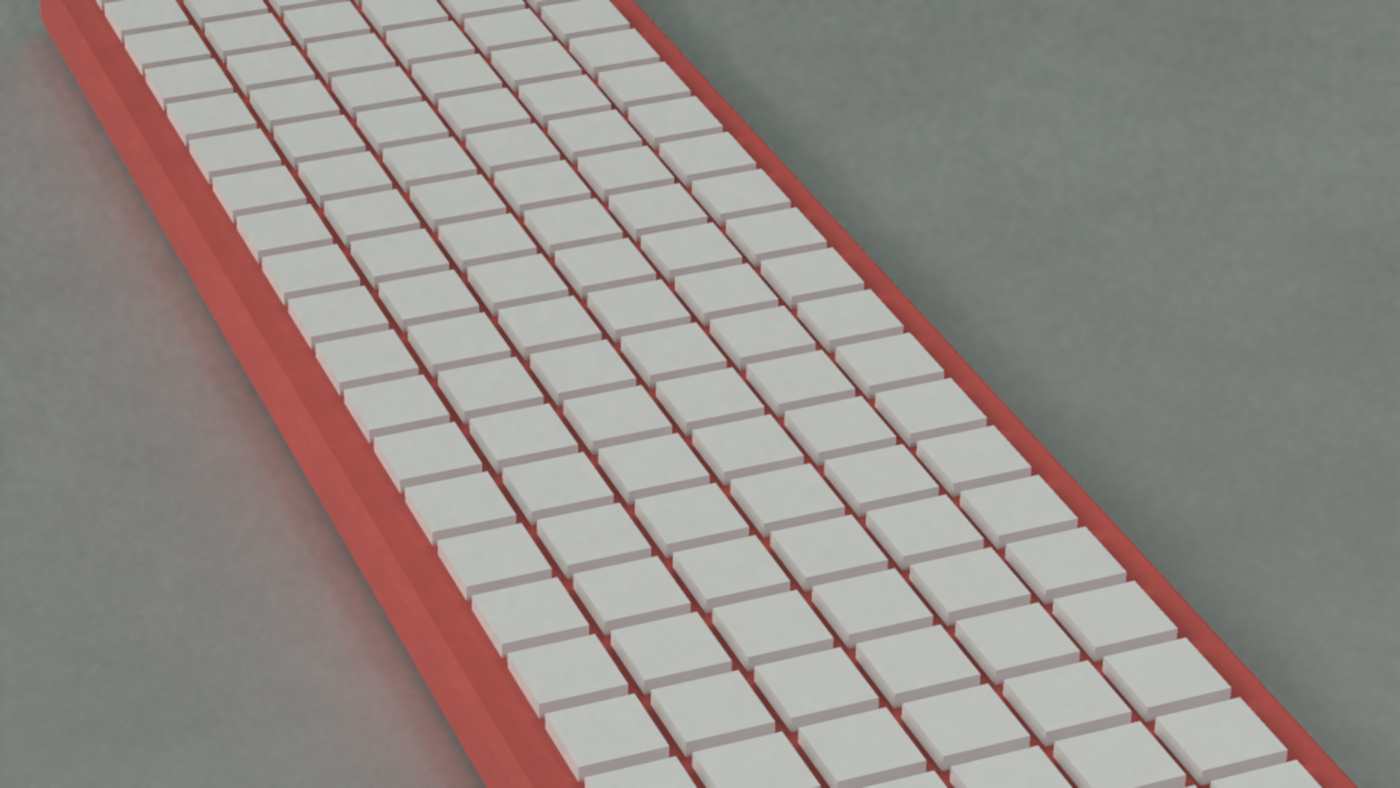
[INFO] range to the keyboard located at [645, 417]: 69.0 centimeters
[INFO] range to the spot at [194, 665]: 64.8 centimeters
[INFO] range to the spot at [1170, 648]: 62.6 centimeters
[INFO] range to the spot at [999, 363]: 74.3 centimeters
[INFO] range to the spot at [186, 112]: 80.1 centimeters
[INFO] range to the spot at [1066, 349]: 74.8 centimeters
